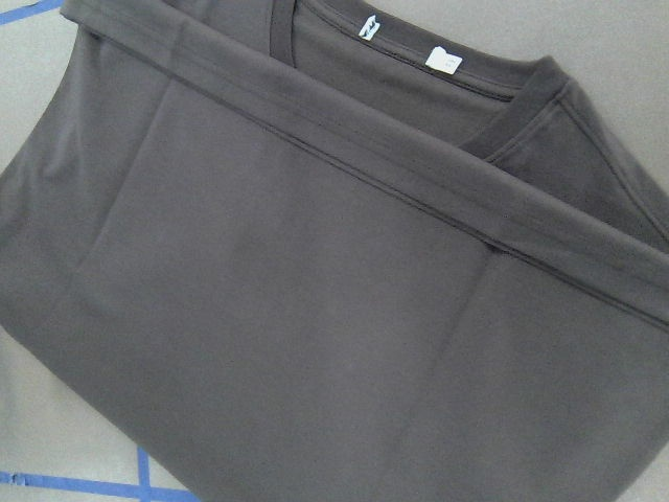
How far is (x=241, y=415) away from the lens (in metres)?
0.327

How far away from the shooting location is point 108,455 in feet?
1.197

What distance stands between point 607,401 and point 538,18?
0.723 ft

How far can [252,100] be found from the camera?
1.083 feet

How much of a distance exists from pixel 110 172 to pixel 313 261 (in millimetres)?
173

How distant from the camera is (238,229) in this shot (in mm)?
330

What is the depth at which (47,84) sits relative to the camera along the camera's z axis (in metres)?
0.388

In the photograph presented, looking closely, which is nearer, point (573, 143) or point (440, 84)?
point (573, 143)

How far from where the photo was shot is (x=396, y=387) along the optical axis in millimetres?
298

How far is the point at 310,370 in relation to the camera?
31.3cm

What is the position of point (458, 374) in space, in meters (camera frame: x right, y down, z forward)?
(0.073, 0.075, 0.290)

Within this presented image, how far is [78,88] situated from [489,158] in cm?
31.4

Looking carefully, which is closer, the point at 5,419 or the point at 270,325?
the point at 270,325

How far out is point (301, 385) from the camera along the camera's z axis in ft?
1.031

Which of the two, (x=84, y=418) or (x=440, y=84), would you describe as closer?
(x=440, y=84)

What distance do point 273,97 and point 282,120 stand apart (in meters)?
0.017

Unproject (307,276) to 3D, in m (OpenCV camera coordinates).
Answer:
(-0.018, 0.018, 0.317)

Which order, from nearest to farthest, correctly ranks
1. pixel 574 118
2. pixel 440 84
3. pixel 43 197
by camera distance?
pixel 574 118 < pixel 440 84 < pixel 43 197

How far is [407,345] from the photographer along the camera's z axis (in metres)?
0.297

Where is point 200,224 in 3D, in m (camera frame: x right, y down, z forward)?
(-0.096, -0.018, 0.340)

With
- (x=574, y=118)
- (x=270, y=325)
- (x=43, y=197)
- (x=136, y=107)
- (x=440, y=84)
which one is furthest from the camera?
(x=43, y=197)

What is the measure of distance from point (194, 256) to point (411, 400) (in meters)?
0.175

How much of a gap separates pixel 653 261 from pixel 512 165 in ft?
0.297
